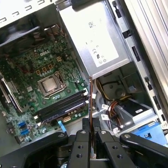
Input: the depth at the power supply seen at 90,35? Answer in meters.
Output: 0.238 meters
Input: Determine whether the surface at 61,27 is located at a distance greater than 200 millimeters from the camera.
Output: yes
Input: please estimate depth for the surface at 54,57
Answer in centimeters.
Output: 37.6 centimeters
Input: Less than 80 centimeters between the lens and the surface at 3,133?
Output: yes
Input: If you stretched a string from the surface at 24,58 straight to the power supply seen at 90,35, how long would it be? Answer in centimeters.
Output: 22.1 centimeters
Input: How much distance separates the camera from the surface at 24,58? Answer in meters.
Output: 0.373 meters
